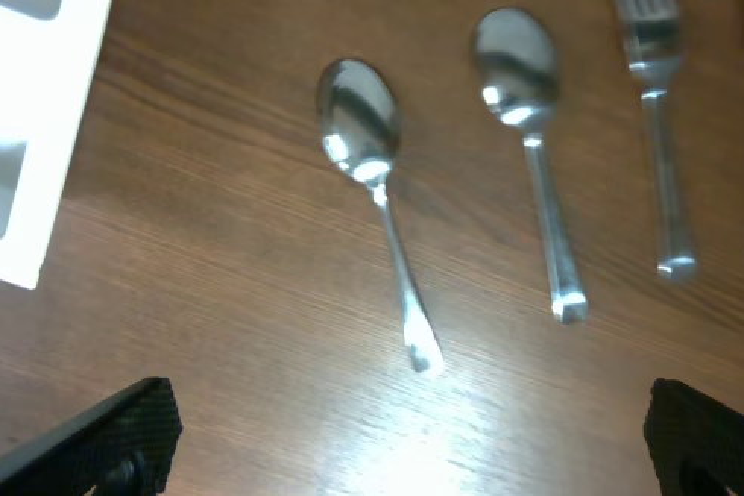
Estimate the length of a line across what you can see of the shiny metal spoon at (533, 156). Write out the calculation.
Actual size ≈ 18.9 cm
Edges: (507, 7), (563, 322)
Apparent size = √((563 − 507)² + (322 − 7)²) = 320 px
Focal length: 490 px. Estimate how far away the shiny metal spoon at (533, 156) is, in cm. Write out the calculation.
Depth = focal length × actual size ÷ apparent size = 490 × 18.9 ÷ 320 = 28.9 cm
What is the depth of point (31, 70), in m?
0.251
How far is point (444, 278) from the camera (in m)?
0.297
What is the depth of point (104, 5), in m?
0.202
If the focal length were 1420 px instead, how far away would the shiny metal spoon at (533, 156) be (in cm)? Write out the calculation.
Depth = focal length × actual size ÷ apparent size = 1420 × 18.9 ÷ 320 = 83.9 cm
